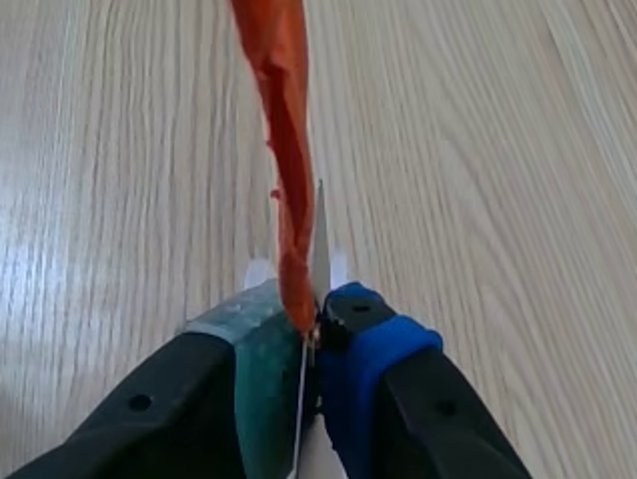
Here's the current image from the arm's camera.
### Guess how far the point at <179, 267> is from the lens. I need it in inches. No need to be exact.
About 12 inches.

### What is the distance between the camera and the point at <27, 391>? I need it in inches. No need to be exact.
About 11 inches from the camera.

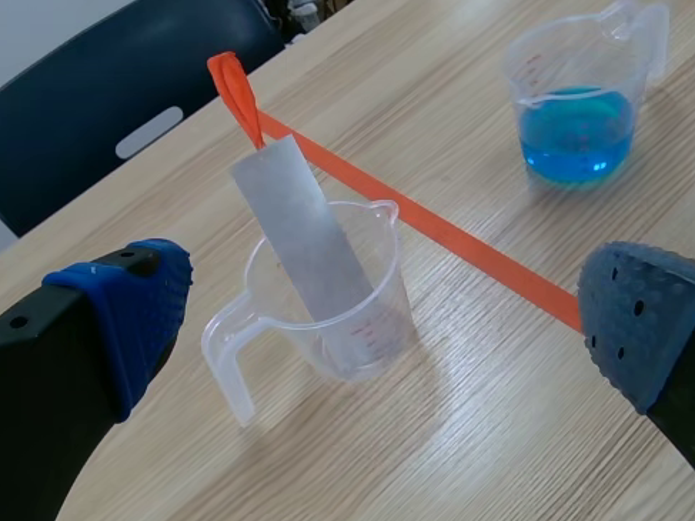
### Guess how far the point at <640, 239> is from the lens. I need it in inches. No need to be exact.
About 15 inches.

### What is the distance between the camera and the point at <360, 456>? I need it in inches. No need to be exact.
About 13 inches from the camera.

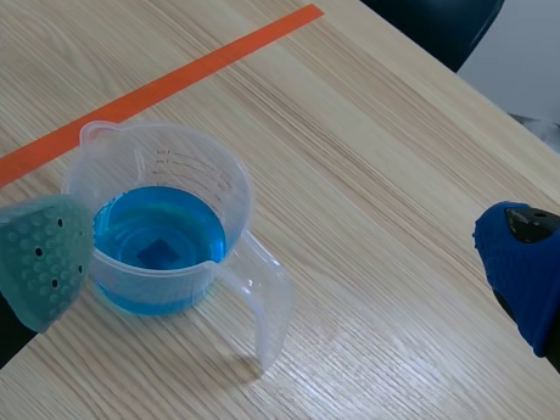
### Guess how far the point at <85, 382> is from the lens. I need it in inches. No need to be exact.
About 11 inches.

### What is the distance between the camera and the point at <553, 268>? I need it in inches. No need to be exact.
About 3 inches from the camera.

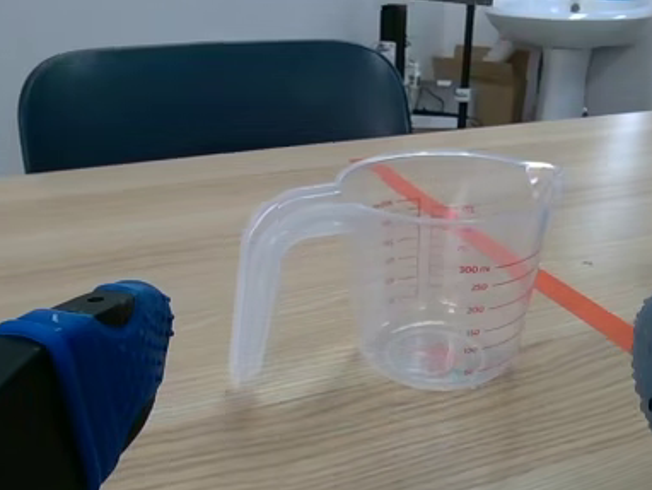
### Guess how far the point at <430, 140> is from the lens. I need it in inches. No need to be exact.
About 27 inches.

### What is the distance between the camera and the point at <62, 207>? I need it in inches. No need to be exact.
About 20 inches from the camera.

